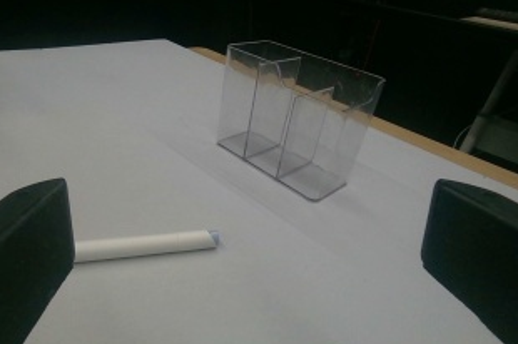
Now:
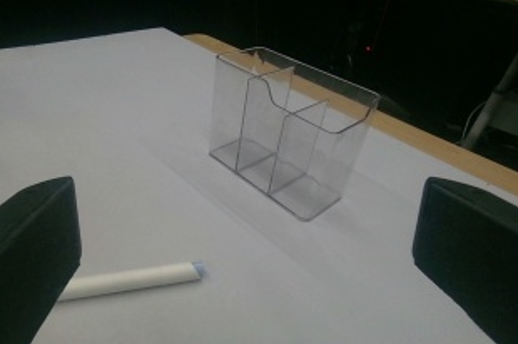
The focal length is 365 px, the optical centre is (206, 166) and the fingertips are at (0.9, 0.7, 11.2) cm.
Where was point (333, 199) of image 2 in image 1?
[339, 184]
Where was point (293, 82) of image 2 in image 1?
[300, 71]
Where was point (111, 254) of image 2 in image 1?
[125, 224]
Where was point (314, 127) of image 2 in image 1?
[324, 106]
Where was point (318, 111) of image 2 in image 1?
[325, 95]
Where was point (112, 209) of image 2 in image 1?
[125, 187]
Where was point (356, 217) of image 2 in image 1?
[362, 201]
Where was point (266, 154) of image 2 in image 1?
[273, 145]
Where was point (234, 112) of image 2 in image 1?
[243, 103]
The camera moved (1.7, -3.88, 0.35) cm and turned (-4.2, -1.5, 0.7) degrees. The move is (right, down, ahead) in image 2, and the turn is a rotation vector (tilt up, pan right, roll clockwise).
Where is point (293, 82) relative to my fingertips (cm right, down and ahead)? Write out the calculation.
Match in image 1: (300, 71)
Lens distortion: small
Corrected for the turn = (300, 71) rotated by (4.2, 1.5, -0.7) degrees = (311, 40)
Disparity in y = 40 − 82 = -42 px
Pixels from centre = 40 − 166 = -126 px
Depth = (focal length × move down − pixels from centre × move ahead) / disparity = (365 × (-3.88) − (-126) × 0.35) / (-42) = (-1416.2 − (-44.1)) / (-42) = -1372.1 / (-42) = 32.7 cm
Right of the camera = (x − centre x) × depth / focal length = (293 − 206) × 32.7 / 365 = 7.8 cm
Down from the camera = (y − centre y) × depth / focal length = (82 − 166) × 32.7 / 365 = -7.5 cm
Offset = (right, down, depth) − fingertips = (7.8, -7.5, 32.7) − (0.9, 0.7, 11.2) = (6.9, -8.2, 21.5) cm
Between the fingers? no
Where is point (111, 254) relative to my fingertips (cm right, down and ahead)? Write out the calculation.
Match in image 1: (125, 224)
Lens distortion: small
Corrected for the turn = (125, 224) rotated by (4.2, 1.5, -0.7) degrees = (136, 198)
Disparity in y = 198 − 254 = -56 px
Pixels from centre = 198 − 166 = 32 px
Depth = (focal length × move down − pixels from centre × move ahead) / disparity = (365 × (-3.88) − 32 × 0.35) / (-56) = (-1416.2 − 11.2) / (-56) = -1427.4 / (-56) = 25.5 cm
Right of the camera = (x − centre x) × depth / focal length = (111 − 206) × 25.5 / 365 = -6.6 cm
Down from the camera = (y − centre y) × depth / focal length = (254 − 166) × 25.5 / 365 = 6.1 cm
Offset = (right, down, depth) − fingertips = (-6.6, 6.1, 25.5) − (0.9, 0.7, 11.2) = (-7.5, 5.4, 14.3) cm
Between the fingers? no
